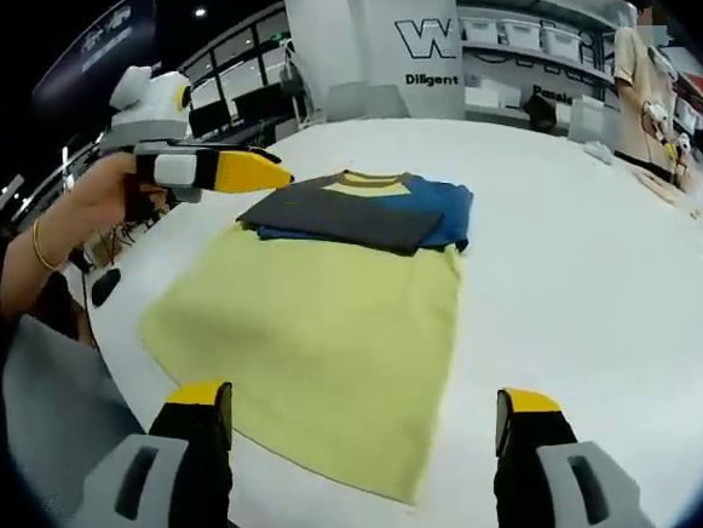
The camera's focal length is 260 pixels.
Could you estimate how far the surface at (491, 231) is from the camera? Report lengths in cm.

28.0 centimeters

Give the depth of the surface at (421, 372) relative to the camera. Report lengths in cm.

16.9 centimeters

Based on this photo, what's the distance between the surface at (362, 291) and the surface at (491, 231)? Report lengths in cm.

18.0 centimeters

